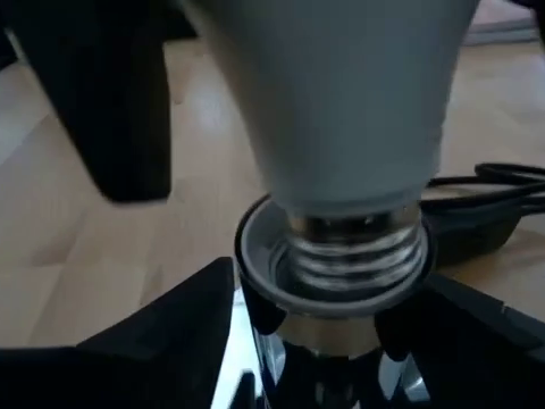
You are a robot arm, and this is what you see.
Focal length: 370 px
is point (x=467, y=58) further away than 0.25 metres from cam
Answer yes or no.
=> yes
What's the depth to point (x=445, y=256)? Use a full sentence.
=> From the lens, point (x=445, y=256) is about 0.166 metres away.
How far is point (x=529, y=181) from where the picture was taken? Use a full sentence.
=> Along the camera's viewing axis, point (x=529, y=181) is 0.192 metres out.
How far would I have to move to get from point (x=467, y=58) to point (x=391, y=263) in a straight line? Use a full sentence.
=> Measured point to point, point (x=467, y=58) and point (x=391, y=263) are 0.417 metres apart.
